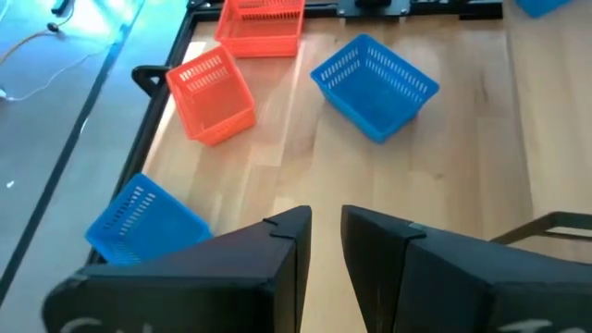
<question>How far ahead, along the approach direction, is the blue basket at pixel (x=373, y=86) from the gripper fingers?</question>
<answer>42.3 cm</answer>
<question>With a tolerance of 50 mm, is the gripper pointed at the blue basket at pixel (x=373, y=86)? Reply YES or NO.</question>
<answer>NO</answer>
